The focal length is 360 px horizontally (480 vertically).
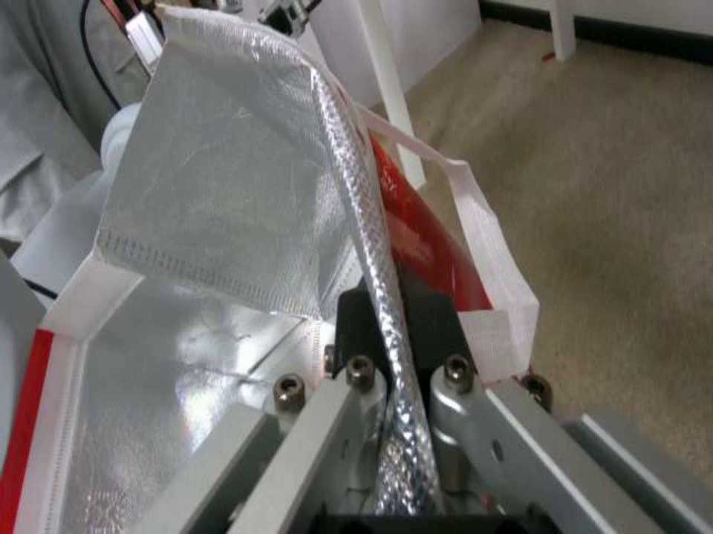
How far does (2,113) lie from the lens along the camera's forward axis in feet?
1.731

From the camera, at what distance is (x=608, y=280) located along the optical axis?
0.647 meters

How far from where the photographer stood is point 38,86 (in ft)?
1.860

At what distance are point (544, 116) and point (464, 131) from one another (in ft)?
0.744

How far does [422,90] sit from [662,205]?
881 millimetres

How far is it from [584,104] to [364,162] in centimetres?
100.7

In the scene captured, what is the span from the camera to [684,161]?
696 mm

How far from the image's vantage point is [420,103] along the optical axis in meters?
1.322

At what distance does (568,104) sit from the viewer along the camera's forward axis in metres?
0.930

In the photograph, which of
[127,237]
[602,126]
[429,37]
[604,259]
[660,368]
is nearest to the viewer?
[127,237]

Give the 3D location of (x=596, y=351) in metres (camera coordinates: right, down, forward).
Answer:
(0.396, 0.100, 0.590)

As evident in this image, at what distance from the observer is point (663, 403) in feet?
1.676

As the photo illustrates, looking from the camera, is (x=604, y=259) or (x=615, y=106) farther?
(x=615, y=106)

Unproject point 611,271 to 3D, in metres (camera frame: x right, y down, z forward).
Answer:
(0.468, 0.000, 0.656)

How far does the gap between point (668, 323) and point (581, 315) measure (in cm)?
11.8

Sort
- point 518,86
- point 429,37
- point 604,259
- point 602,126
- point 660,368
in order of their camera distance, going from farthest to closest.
1. point 429,37
2. point 518,86
3. point 602,126
4. point 604,259
5. point 660,368

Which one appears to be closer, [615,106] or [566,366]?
[566,366]

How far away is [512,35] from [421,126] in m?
0.396

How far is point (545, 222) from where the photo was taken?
2.569 feet

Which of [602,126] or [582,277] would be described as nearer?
[582,277]

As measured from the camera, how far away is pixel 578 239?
0.721 m

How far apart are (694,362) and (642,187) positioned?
11.90 inches

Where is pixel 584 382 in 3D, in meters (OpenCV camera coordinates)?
(0.364, 0.134, 0.572)
